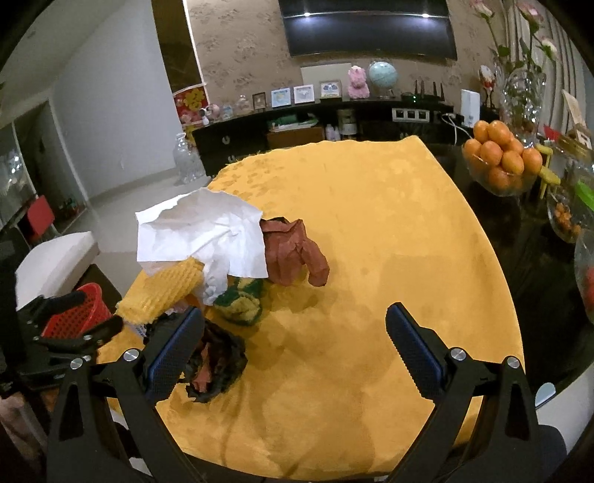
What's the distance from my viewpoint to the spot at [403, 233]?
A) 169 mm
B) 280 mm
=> B)
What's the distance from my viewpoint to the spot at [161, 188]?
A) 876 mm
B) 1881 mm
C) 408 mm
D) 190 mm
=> B)
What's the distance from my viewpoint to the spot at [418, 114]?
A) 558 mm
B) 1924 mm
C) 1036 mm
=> C)
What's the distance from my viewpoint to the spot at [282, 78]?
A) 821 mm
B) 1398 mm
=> B)
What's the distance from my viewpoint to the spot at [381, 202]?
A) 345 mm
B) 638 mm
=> A)
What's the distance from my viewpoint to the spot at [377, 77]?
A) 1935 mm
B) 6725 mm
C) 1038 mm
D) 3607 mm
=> C)
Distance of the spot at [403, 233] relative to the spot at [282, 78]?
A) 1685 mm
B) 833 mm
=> A)
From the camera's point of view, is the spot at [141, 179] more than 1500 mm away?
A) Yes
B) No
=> A)
